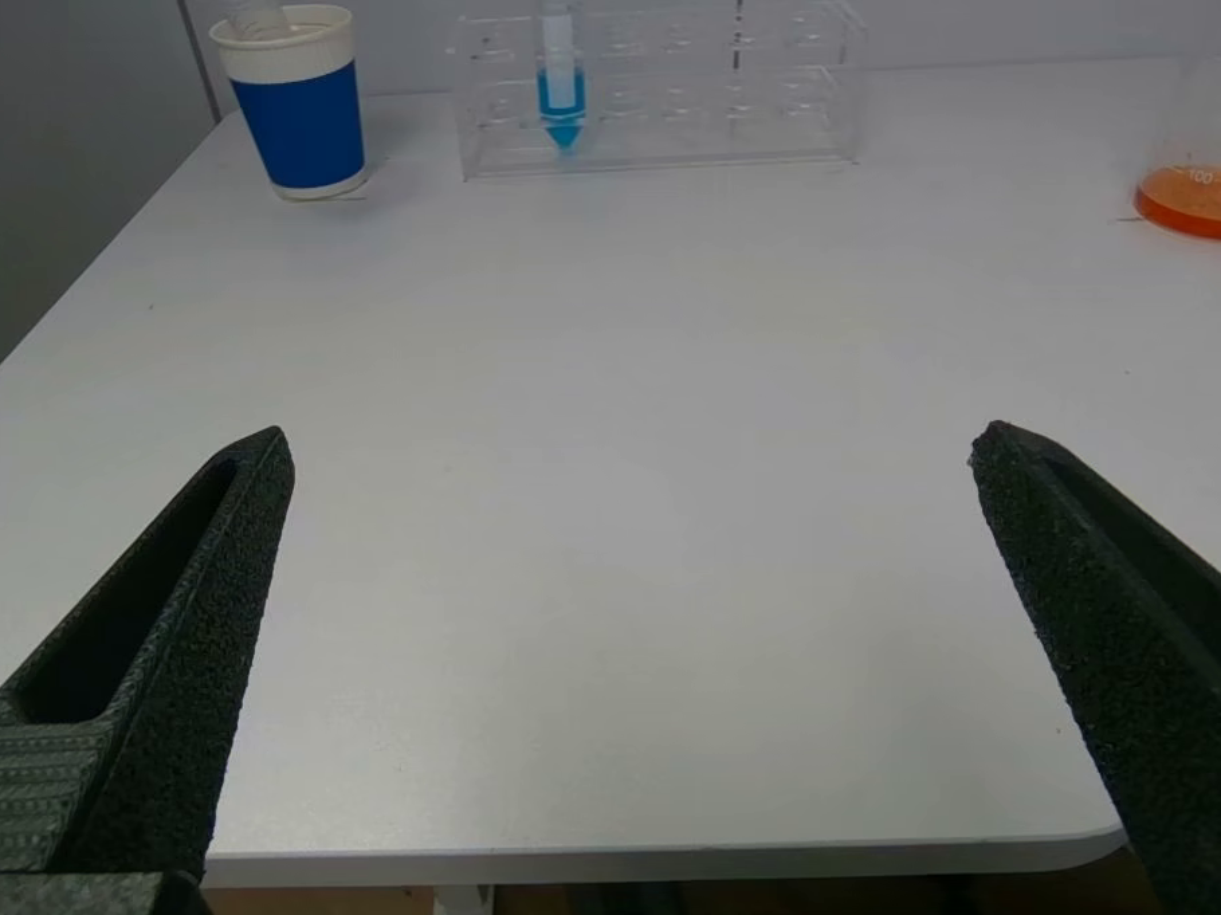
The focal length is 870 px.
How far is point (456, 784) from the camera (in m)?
0.23
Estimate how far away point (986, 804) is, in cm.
21.8
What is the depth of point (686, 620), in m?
0.27
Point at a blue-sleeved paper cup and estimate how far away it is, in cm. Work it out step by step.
Position in the image: (294, 71)
Endpoints: (244, 116), (358, 89)
Apparent span = √((358 - 244)² + (116 - 89)²) = 117 px
True span ≈ 6.5 cm
Depth = focal length × true span / apparent span = 870 × 6.5 / 117 = 48.3 cm
